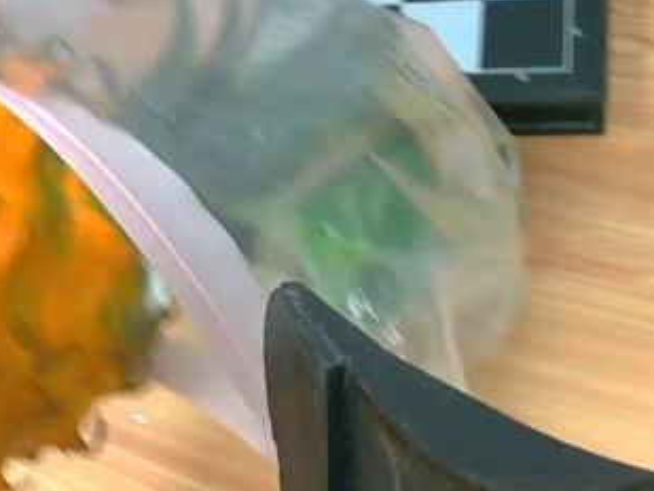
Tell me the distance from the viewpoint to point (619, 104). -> Approx. 17 in
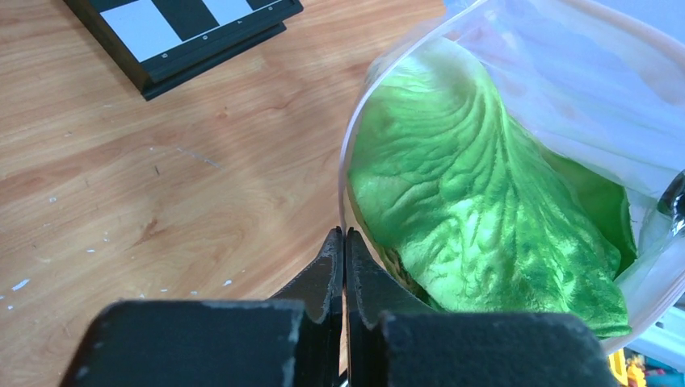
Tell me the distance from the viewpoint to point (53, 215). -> Approx. 9 in
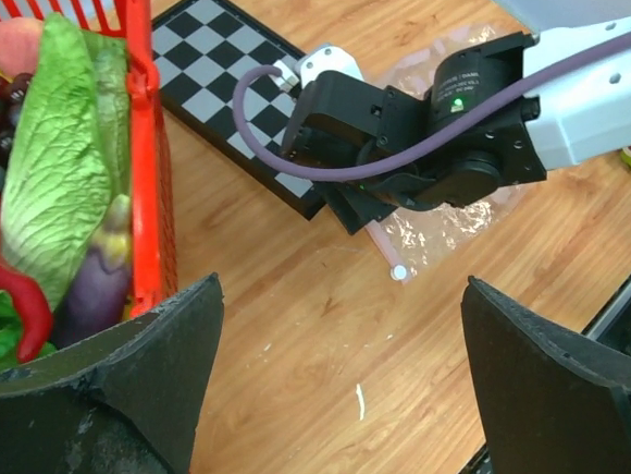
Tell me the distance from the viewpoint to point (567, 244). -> Approx. 21 in
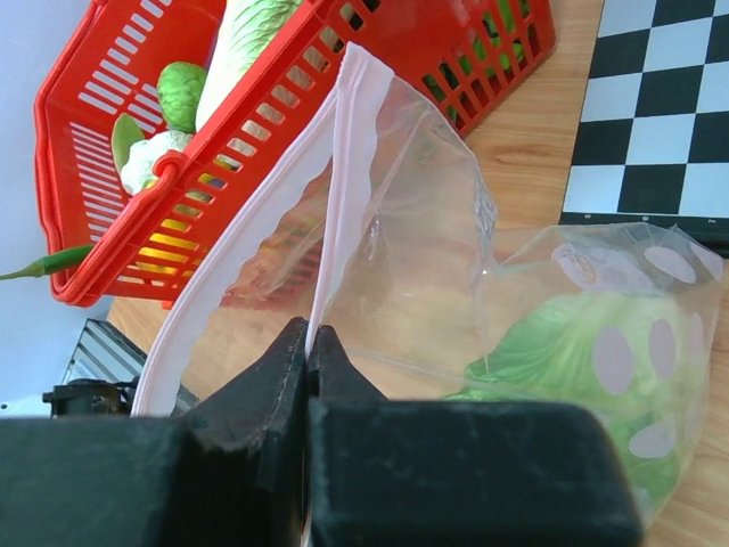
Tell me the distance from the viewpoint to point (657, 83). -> Approx. 14 in
